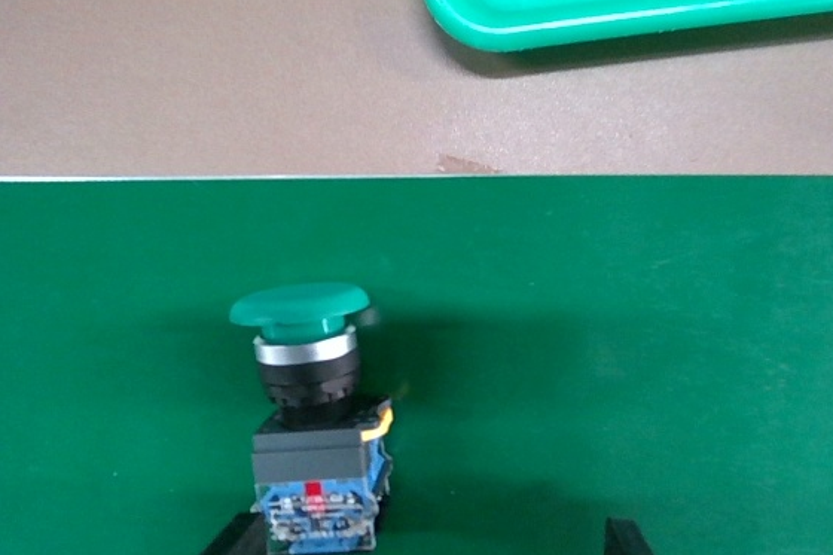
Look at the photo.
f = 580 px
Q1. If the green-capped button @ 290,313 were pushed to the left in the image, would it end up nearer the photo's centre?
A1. No.

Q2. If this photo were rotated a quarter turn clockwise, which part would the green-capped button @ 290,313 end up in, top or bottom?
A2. Top.

